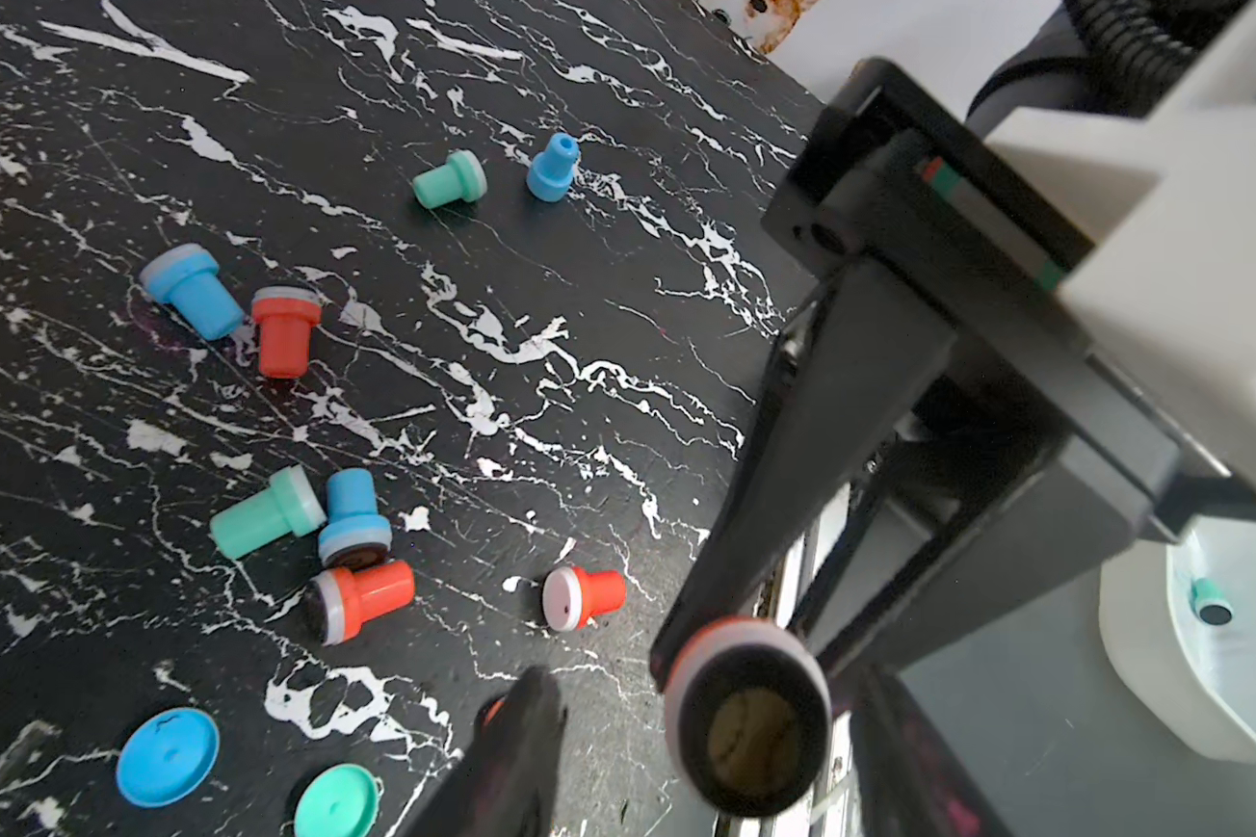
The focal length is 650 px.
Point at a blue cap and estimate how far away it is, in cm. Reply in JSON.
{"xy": [167, 759], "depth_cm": 22.0}
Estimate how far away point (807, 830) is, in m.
0.324
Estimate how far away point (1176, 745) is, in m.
0.490
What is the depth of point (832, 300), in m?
0.113
